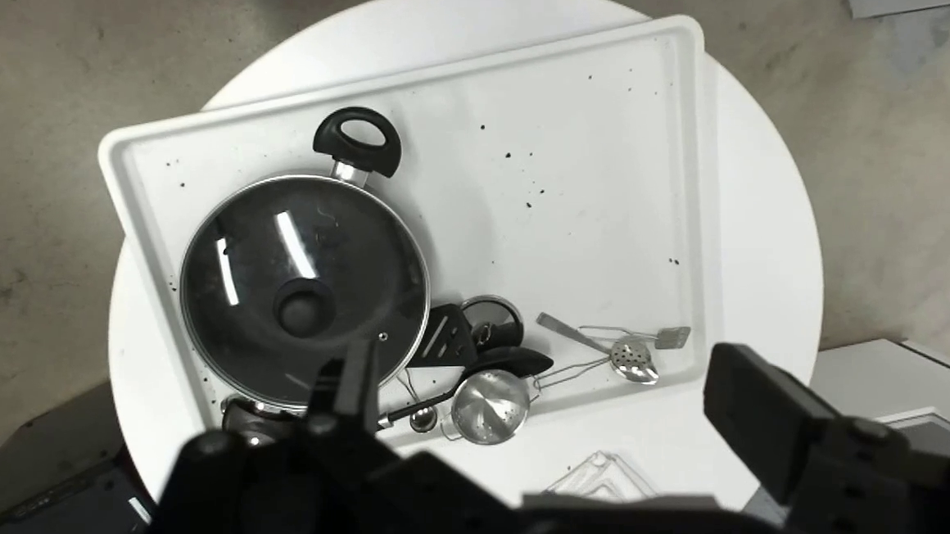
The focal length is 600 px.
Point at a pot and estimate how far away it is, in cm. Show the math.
Pixel: (304, 280)
Endpoints: (180, 288), (414, 240)
Size in the image = √((414 - 180)² + (288 - 240)²) = 239 px
Real size ≈ 25.0 cm
Distance from the camera = focal length × real size / size in the image = 600 × 25.0 / 239 = 62.8 cm
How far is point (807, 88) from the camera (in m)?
1.410
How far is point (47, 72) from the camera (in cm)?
132.7
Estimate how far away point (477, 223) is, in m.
0.702
